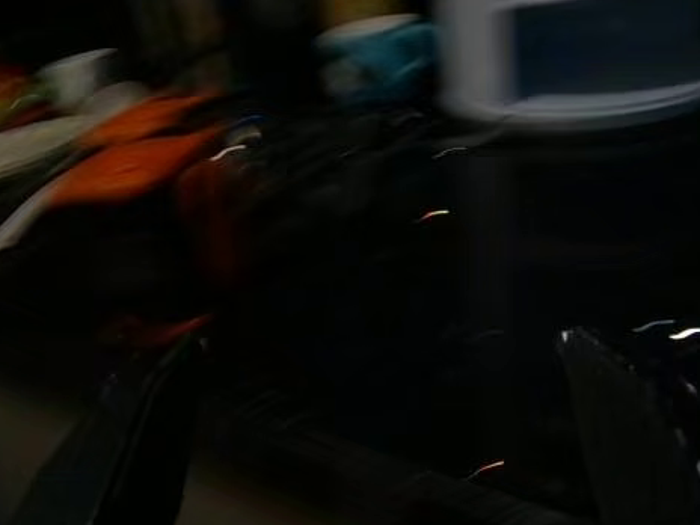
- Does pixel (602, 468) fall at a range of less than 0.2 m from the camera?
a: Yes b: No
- a
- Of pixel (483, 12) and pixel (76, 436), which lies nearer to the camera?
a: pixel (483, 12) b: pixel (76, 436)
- b
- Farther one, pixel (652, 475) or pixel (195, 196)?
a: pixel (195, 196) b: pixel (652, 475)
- a
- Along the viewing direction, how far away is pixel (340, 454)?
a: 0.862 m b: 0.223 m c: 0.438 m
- b
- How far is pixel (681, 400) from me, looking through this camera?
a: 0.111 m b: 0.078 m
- b
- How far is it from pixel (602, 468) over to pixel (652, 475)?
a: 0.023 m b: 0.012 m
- b
